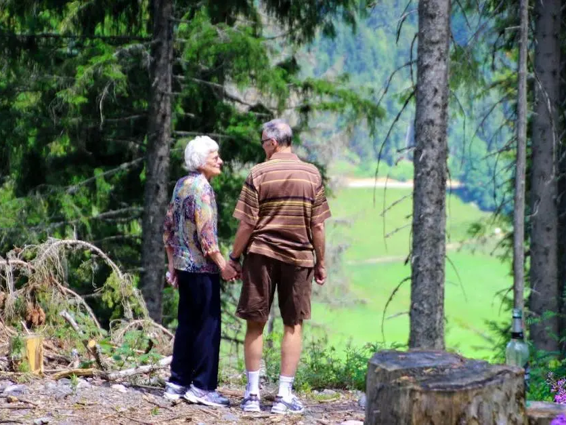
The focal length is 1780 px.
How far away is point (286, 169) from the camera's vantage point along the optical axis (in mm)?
11720

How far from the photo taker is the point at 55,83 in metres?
24.8

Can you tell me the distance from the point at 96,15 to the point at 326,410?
528 inches

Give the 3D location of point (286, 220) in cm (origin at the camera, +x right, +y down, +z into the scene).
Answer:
(2, 5, 1170)

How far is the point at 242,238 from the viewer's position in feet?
38.7

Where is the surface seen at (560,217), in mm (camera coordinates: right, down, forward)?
(4401, 75, 28357)

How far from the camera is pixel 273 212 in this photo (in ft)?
38.5

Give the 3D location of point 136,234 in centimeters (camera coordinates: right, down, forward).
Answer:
(-241, 37, 2927)

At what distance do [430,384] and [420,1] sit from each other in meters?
7.67

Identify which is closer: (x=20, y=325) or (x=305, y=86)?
(x=20, y=325)

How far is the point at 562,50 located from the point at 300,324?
14.7 m

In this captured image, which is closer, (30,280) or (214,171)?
(214,171)

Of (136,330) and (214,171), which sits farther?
(136,330)

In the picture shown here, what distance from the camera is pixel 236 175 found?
29916 mm

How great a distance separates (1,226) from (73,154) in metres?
3.28

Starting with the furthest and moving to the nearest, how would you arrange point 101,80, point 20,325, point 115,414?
point 101,80, point 20,325, point 115,414

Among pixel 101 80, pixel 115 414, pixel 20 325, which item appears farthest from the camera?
pixel 101 80

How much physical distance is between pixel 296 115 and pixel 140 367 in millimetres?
14700

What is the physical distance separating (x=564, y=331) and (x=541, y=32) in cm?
432

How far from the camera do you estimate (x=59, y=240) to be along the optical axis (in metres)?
15.6

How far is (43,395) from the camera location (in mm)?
12687

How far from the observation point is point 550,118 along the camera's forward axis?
21016mm

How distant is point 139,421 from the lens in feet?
38.6
